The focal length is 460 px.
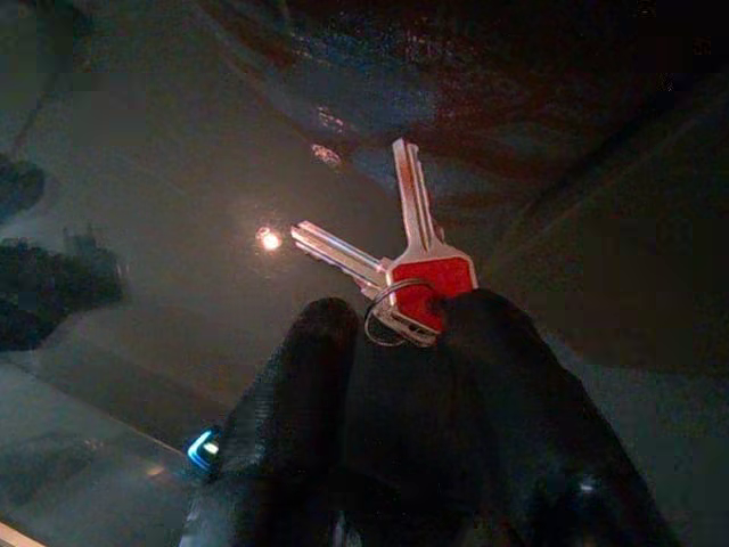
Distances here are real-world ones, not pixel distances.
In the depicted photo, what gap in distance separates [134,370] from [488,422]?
10.4 centimetres

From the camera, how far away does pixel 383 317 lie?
107 mm

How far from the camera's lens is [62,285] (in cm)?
13.7

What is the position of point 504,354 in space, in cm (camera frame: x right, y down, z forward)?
(2.2, 1.4, 7.3)

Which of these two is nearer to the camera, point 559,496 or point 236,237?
point 559,496

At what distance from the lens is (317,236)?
11.7 centimetres

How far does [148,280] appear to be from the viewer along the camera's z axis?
0.440 feet

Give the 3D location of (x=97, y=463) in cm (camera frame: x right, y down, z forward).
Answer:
(-7.3, 5.4, 12.6)

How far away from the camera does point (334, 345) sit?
86 mm

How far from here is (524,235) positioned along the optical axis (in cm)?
13.6

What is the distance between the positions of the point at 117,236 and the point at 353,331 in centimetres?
8.2

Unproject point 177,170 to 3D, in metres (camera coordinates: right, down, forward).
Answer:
(-0.056, -0.029, 0.138)

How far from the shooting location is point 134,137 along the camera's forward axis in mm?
142

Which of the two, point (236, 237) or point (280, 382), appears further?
point (236, 237)

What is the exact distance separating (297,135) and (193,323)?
64 mm

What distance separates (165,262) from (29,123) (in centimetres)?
6.7

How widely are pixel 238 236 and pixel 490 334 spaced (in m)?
0.082

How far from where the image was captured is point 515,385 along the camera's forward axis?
0.067m

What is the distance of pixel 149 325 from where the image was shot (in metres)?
0.132

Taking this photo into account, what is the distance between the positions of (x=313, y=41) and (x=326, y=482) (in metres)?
0.136

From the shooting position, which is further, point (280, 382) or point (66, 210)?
point (66, 210)
